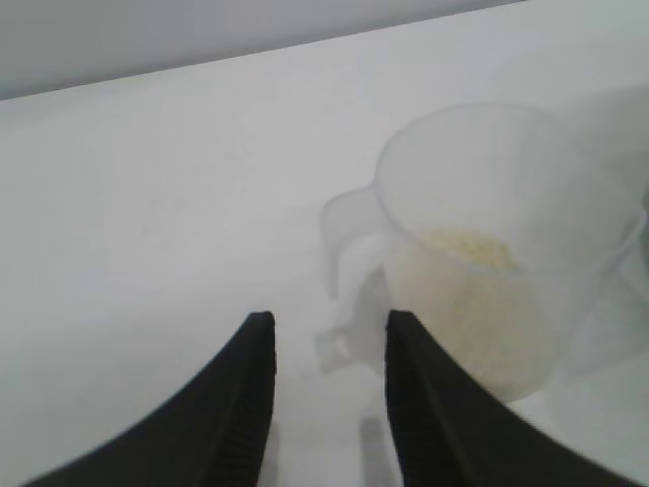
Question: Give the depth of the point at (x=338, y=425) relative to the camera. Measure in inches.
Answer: approx. 6.8 in

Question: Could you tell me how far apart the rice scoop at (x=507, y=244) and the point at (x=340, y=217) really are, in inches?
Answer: approx. 2.9 in

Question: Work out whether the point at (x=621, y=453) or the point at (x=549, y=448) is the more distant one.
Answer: the point at (x=621, y=453)

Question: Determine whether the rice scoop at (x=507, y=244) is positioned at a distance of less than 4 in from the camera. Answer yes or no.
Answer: no

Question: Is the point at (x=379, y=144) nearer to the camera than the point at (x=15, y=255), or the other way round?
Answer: the point at (x=15, y=255)

